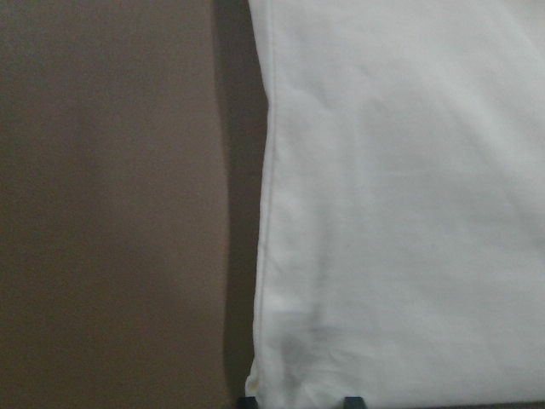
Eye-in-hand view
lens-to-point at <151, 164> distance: 6.5 inches
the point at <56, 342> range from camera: 6.1 inches
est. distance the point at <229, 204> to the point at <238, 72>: 2.3 inches
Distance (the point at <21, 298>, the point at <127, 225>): 2.0 inches
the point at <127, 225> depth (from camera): 6.4 inches
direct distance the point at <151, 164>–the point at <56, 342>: 3.1 inches
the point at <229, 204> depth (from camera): 6.5 inches
